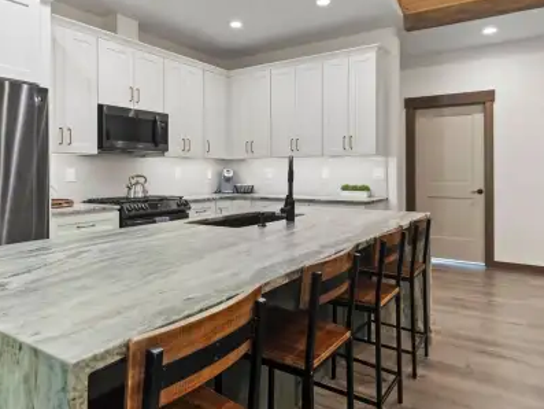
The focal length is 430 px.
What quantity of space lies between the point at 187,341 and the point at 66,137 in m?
3.46

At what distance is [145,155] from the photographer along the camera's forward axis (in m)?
4.86

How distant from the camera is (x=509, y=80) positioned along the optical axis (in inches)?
208

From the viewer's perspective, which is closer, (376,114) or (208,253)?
(208,253)

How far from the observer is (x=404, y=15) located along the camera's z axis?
461cm

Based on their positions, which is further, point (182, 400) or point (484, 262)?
point (484, 262)

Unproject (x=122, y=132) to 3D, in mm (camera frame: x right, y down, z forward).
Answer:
(-1502, -730, 4279)

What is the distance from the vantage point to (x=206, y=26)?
4.74m

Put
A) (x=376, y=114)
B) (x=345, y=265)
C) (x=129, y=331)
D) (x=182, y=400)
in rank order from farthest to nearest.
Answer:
1. (x=376, y=114)
2. (x=345, y=265)
3. (x=182, y=400)
4. (x=129, y=331)

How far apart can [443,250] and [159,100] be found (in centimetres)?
420

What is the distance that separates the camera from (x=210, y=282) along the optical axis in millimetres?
1338

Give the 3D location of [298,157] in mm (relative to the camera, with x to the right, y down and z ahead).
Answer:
(326, -604, 5375)

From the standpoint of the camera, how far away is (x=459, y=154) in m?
5.76

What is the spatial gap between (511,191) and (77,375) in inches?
225

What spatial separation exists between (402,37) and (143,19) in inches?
119

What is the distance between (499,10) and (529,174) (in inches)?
82.8

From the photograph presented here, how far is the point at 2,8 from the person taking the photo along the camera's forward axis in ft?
9.48

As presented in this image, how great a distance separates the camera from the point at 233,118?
573 centimetres

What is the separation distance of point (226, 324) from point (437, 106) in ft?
18.1

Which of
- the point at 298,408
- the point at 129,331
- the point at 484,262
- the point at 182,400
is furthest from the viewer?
the point at 484,262

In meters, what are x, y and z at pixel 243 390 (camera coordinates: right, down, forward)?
(-0.12, 0.79, 1.91)

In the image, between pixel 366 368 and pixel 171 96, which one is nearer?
pixel 366 368

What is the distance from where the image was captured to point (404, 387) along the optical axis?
2.59 metres
